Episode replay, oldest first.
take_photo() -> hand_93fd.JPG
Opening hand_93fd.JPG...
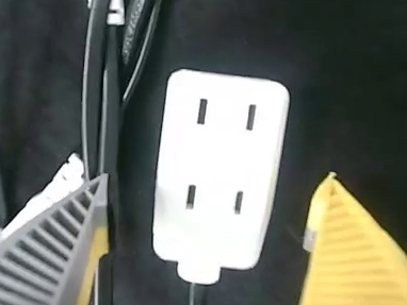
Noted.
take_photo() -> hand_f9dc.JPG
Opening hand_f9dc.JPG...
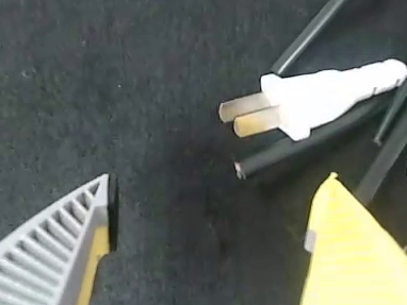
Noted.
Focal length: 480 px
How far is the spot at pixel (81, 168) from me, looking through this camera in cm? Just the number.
15.1
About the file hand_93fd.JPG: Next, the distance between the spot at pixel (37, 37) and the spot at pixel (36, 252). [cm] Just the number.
7.0
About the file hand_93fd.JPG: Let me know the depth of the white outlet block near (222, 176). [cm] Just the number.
12.3
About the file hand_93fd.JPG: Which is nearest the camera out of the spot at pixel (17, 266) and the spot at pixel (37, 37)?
spot at pixel (17, 266)
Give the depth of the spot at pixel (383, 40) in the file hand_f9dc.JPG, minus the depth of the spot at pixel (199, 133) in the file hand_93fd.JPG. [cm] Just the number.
3.2
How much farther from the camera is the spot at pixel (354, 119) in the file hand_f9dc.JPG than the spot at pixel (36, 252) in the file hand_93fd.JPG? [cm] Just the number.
5.5
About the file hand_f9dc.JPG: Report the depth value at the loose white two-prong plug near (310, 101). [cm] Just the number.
13.7
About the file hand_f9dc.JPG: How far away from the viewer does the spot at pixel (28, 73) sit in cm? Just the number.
15.0
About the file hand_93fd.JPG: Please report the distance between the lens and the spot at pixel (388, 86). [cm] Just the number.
13.7
